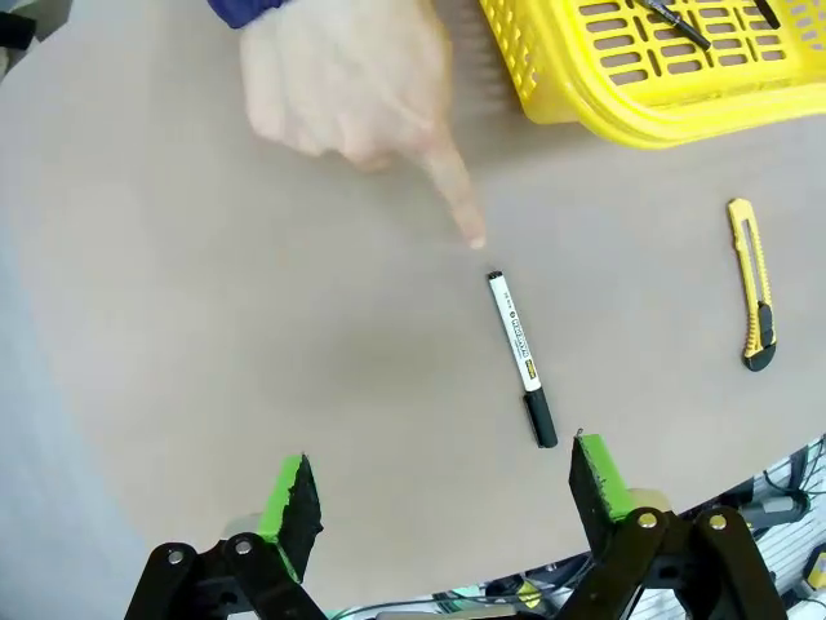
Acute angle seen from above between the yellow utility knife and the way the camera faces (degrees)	20
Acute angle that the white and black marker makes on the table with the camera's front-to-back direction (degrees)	25
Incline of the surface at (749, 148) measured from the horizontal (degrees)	0
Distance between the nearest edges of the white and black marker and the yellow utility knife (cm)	17.4
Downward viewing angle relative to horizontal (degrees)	78
